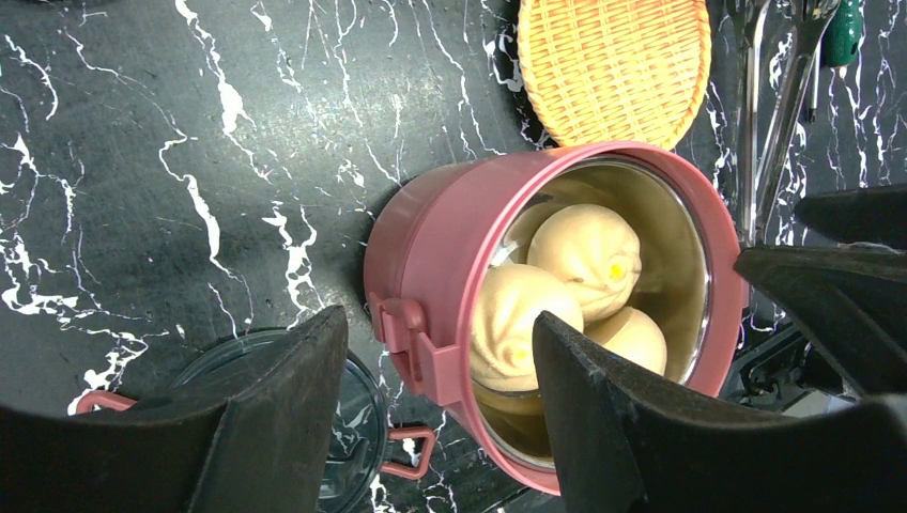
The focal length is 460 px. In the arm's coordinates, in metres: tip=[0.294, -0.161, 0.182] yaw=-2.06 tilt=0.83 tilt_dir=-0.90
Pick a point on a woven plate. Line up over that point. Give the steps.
Woven plate: pixel (615, 53)
Where the gripper would land: (407, 297)
Gap right in the picture ~ 0.210 m
Gap up in the picture ~ 0.148 m
Picture right, in the arm's axes = (cos(yaw), sin(yaw)) = (cos(-2.06), sin(-2.06)) = (-0.470, -0.883)
Picture up, in the arm's axes = (-sin(yaw), cos(yaw)) = (0.883, -0.470)
Move = gap right * picture right + gap up * picture up = 0.210 * (-0.470, -0.883) + 0.148 * (0.883, -0.470) = (0.032, -0.255) m
Target = tip + move = (0.294, -0.161) + (0.032, -0.255) = (0.326, -0.416) m
Distance to move = sqrt(0.032**2 + (-0.255)**2) = 0.257 m
Already lined up (within 0.02 m)? 0.257 >= 0.02, so no
